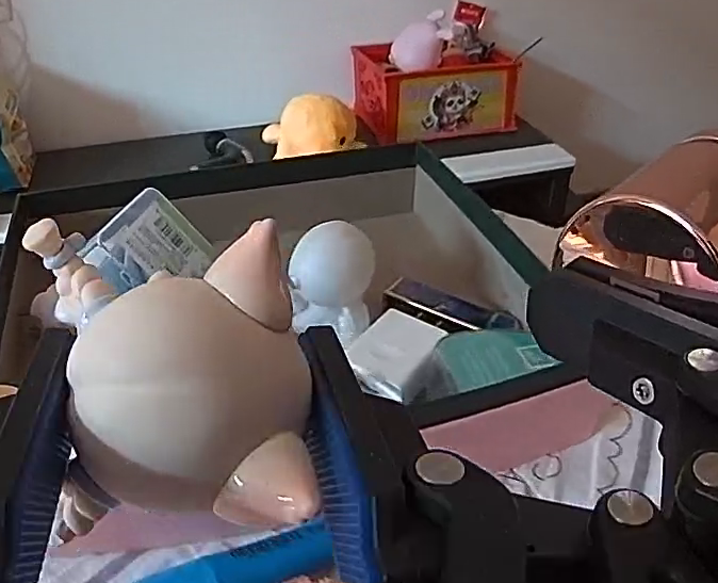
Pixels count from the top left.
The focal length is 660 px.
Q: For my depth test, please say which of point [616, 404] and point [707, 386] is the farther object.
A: point [616, 404]
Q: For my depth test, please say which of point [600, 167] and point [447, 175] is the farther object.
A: point [600, 167]
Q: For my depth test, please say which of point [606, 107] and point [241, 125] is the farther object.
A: point [606, 107]
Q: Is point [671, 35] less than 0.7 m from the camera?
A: no
